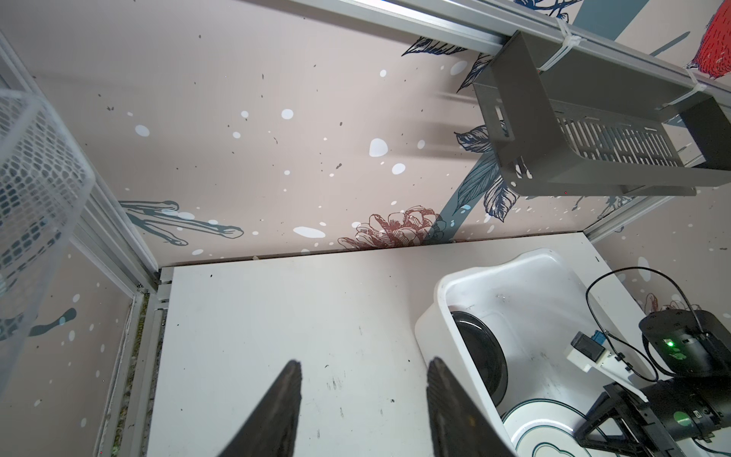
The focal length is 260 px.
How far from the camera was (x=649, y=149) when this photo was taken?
0.376m

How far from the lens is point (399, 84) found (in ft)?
1.001

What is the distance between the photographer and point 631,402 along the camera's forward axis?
355mm

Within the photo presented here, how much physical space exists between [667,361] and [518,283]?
224mm

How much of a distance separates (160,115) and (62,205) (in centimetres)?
15.7

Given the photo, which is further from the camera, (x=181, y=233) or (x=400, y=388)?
(x=400, y=388)

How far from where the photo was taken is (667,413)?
32.9cm

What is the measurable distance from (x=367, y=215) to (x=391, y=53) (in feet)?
0.890

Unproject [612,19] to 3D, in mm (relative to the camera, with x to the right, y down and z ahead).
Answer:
(302, -230, 312)

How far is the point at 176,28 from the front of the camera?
8.34 inches

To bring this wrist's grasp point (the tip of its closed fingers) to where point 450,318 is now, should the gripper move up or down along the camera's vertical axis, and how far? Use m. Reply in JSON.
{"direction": "down", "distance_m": 0.073}

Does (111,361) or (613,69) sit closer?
(613,69)

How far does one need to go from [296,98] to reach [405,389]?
43.7cm

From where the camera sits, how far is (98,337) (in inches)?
13.55

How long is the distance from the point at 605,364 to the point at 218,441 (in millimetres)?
552

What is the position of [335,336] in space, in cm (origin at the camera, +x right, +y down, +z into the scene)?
(-4.9, 18.3, 44.3)

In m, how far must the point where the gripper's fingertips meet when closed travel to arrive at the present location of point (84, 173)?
0.190

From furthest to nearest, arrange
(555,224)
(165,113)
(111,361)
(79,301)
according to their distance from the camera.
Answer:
(555,224) > (111,361) > (79,301) > (165,113)

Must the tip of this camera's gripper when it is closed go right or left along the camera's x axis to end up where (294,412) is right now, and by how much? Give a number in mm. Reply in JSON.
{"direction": "left", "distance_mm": 22}

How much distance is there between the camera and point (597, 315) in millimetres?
448

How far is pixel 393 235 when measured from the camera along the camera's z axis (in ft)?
1.888

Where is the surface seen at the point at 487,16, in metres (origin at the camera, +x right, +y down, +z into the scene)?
(0.105, -0.163, 0.217)

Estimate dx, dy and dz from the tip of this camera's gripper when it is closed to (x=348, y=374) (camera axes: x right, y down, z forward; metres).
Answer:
(-0.024, 0.178, 0.321)

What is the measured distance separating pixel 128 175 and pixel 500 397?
616mm

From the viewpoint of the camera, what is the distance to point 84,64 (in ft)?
0.700

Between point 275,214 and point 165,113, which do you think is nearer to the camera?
point 165,113

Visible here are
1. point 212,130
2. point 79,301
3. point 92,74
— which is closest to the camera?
point 92,74
